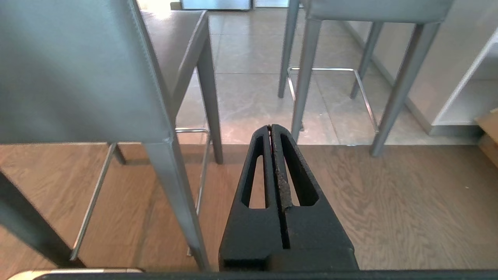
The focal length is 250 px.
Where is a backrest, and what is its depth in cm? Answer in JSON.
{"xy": [83, 93], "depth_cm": 27.7}
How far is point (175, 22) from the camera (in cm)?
55.2
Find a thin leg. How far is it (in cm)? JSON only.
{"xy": [426, 30], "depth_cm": 72.5}
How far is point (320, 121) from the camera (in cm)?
124.3
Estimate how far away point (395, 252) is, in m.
0.789
